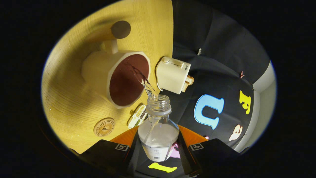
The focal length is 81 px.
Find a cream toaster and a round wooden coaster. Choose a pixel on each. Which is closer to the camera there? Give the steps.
Cream toaster: pixel (173, 74), depth ≈ 34.8 cm
Round wooden coaster: pixel (104, 127), depth ≈ 19.3 cm
Depths: 19.3 < 34.8
Closer: round wooden coaster
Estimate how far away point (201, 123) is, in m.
0.539
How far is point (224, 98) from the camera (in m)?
0.607
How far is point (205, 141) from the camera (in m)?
0.064
